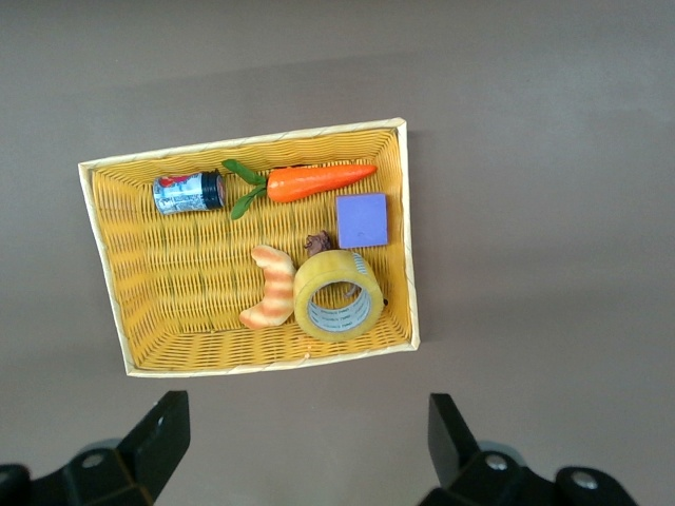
If the photo were flipped upside down, which of the striped croissant or the purple block @ (362, 213) would end up nearer the bottom edge?
A: the striped croissant
B: the purple block
B
When listing objects in order starting from the image's left edge, does the striped croissant come after or before the gripper?
A: before
B: after
A
